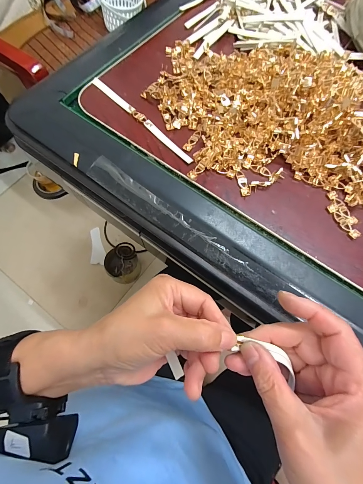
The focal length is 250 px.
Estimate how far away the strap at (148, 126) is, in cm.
36.7
